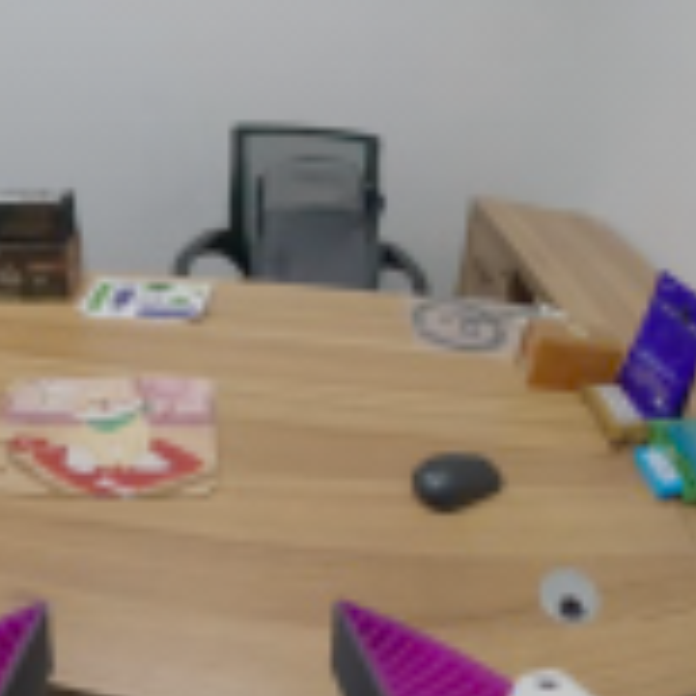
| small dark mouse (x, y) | (456,483) |
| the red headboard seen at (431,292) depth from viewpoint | not in view |
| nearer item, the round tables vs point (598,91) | not in this picture |
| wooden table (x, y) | (185,550) |
